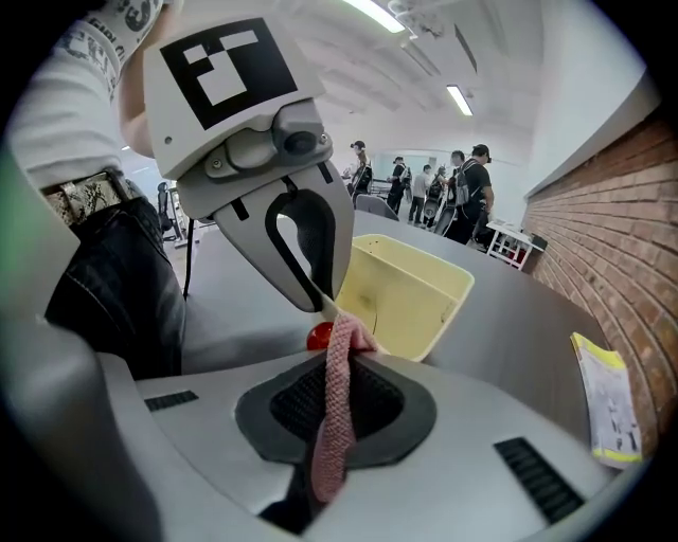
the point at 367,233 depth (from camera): 21.7 inches
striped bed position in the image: not in view
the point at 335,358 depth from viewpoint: 2.6 inches
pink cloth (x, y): 337,412
